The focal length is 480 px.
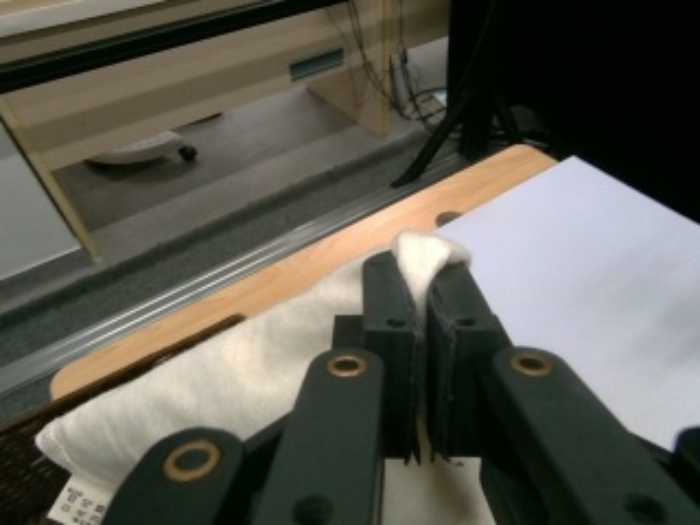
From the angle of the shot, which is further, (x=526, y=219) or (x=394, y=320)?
(x=526, y=219)

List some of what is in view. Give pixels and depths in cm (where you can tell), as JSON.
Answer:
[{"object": "cloth", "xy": [257, 366]}, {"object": "dark bar", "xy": [92, 60], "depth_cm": 95.4}]

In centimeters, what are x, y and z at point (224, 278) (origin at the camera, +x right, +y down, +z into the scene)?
(-37.2, 4.9, 141.0)

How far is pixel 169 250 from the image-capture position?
151.3 cm

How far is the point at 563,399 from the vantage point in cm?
6.3

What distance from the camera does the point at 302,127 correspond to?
199.5 cm

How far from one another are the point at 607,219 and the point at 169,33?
976 mm

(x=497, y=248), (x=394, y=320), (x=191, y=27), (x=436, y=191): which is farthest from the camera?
(x=191, y=27)

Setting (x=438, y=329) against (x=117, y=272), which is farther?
(x=117, y=272)

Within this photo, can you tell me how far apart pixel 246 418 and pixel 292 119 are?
2.049 meters

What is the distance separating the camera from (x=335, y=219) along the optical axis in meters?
1.584

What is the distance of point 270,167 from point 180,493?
181.1 cm

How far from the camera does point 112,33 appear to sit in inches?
47.13

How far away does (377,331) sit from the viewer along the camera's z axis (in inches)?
3.09

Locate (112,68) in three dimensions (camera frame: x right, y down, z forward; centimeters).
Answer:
(-62.4, -51.0, 124.6)

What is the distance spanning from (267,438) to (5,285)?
5.478 feet

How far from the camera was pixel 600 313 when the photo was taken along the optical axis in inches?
21.43

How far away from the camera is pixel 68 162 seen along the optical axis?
132.6cm
